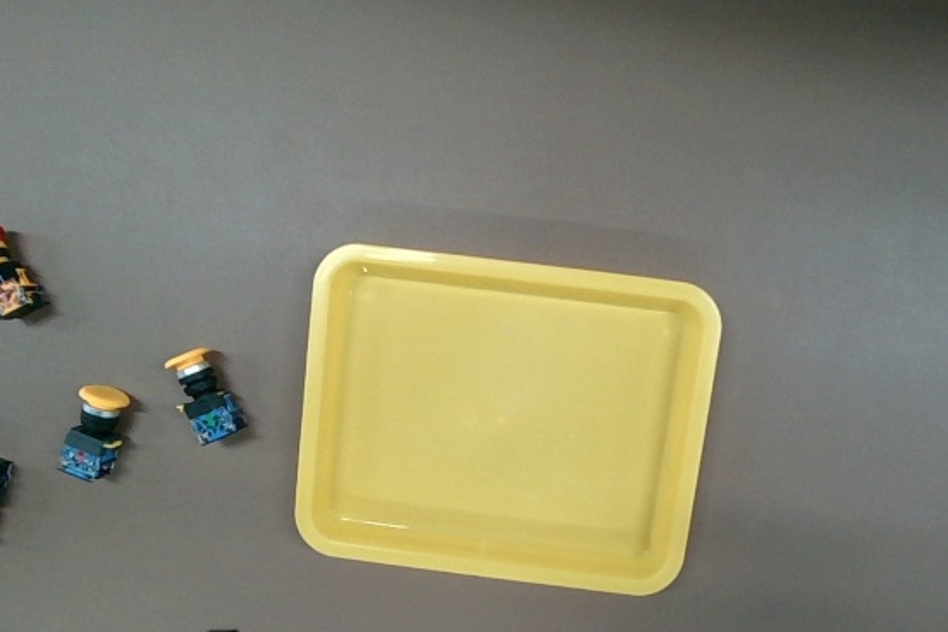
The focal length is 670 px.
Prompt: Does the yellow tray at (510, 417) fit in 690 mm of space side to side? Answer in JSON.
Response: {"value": true}

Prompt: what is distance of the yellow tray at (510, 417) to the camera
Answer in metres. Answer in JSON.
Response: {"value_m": 0.576}

